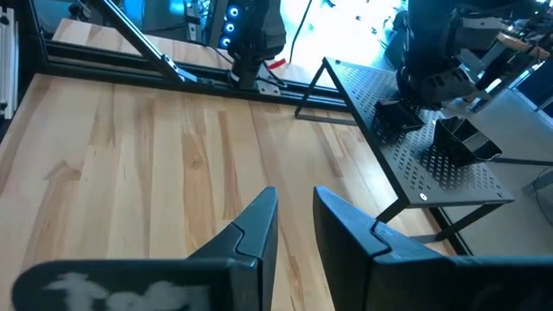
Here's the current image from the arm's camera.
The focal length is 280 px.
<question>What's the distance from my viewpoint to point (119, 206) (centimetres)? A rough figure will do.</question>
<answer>37</answer>
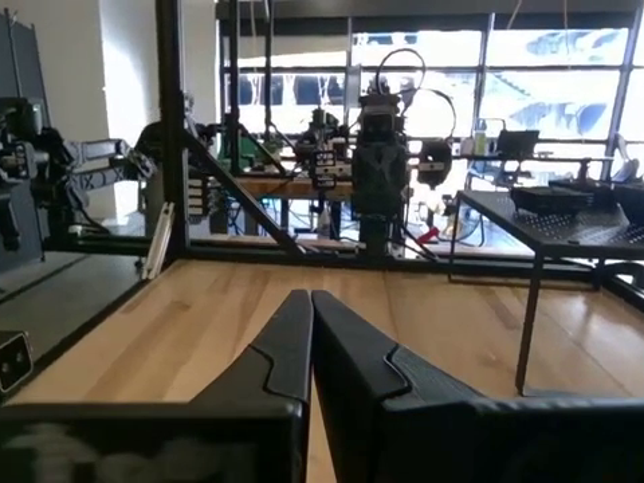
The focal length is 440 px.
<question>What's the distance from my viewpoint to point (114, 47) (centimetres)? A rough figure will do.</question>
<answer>316</answer>
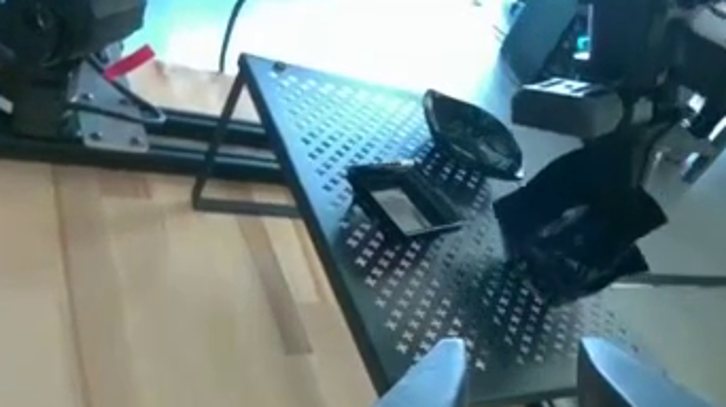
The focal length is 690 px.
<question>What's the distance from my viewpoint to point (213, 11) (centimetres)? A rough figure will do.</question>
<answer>272</answer>
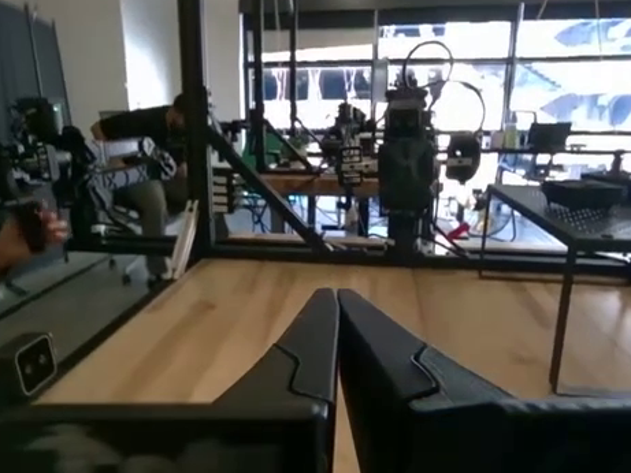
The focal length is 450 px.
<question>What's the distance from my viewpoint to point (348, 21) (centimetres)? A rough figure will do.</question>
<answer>465</answer>
